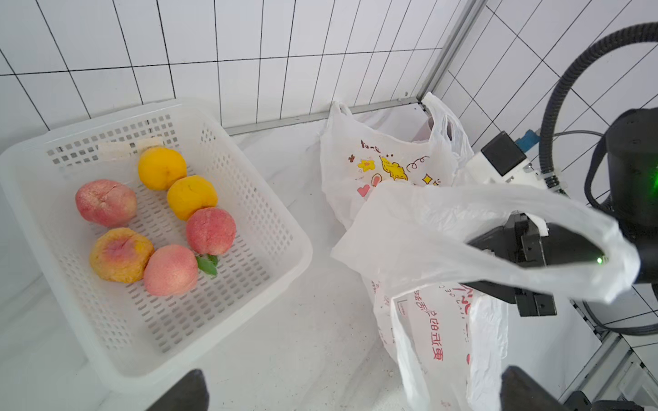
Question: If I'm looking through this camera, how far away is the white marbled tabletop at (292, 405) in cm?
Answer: about 42.5 centimetres

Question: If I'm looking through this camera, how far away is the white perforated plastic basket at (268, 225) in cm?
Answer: about 48.7 centimetres

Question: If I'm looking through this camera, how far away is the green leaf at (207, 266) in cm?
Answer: about 43.7 centimetres

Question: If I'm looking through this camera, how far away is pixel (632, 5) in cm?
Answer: about 49.5 centimetres

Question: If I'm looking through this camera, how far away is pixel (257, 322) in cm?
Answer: about 46.8 centimetres

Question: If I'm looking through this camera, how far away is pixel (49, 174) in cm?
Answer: about 44.5 centimetres

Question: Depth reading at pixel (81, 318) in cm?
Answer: about 32.3 centimetres

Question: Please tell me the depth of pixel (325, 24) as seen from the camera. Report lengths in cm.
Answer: about 60.0 centimetres

